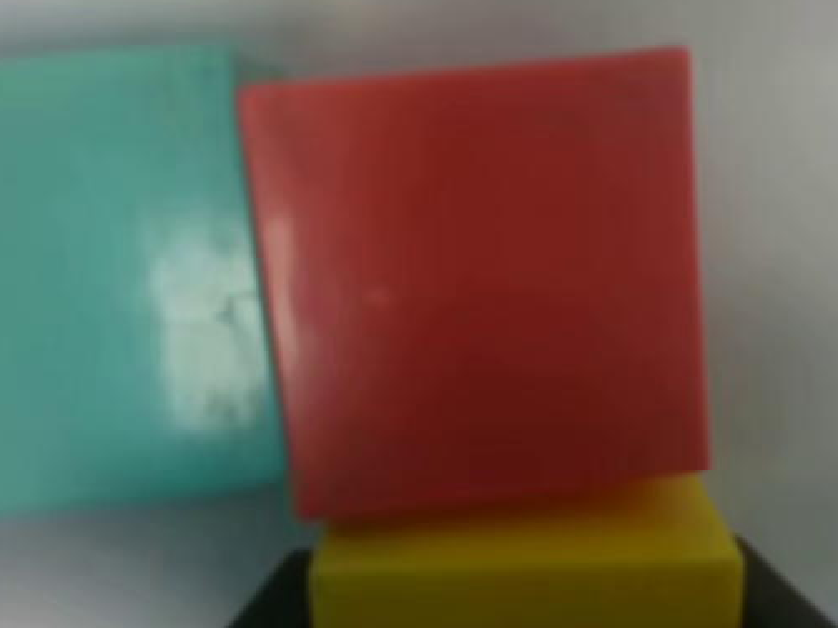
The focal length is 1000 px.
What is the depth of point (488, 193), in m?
0.09
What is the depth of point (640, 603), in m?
0.10
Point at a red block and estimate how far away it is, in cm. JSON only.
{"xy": [476, 281], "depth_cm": 9.3}
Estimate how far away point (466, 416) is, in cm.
9.5
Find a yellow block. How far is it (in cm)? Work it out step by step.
Pixel: (527, 620)
Opposite edges: (311, 604), (742, 604)
Size in the image = 742 − 311 = 431 px
Physical size ≈ 4.2 cm
Depth = focal length × physical size / size in the image = 1000 × 4.2 / 431 = 9.7 cm
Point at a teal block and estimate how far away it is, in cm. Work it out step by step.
Pixel: (97, 271)
Opposite edges: (65, 56), (111, 502)
Size in the image = √((111 − 65)² + (502 − 56)²) = 448 px
Physical size ≈ 4.4 cm
Depth = focal length × physical size / size in the image = 1000 × 4.4 / 448 = 9.8 cm
